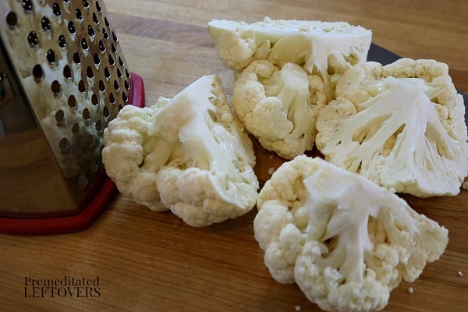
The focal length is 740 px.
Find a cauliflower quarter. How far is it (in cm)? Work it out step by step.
Location: (183, 156)
Opposite edges: (108, 126), (258, 184)
Apparent size = sqrt((258 - 108)^2 + (184 - 126)^2) = 161 px
Physical size ≈ 11.4 cm
Distance from the camera = focal length * physical size / apparent size = 740 * 11.4 / 161 = 52.4 cm
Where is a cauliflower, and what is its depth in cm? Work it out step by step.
Location: (292, 44)
Opposite edges: (211, 37), (367, 50)
Apparent size = sqrt((367 - 211)^2 + (50 - 37)^2) = 157 px
Physical size ≈ 12.2 cm
Distance from the camera = focal length * physical size / apparent size = 740 * 12.2 / 157 = 57.5 cm
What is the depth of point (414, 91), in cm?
53.9
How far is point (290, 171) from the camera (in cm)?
49.9
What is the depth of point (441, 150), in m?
0.544
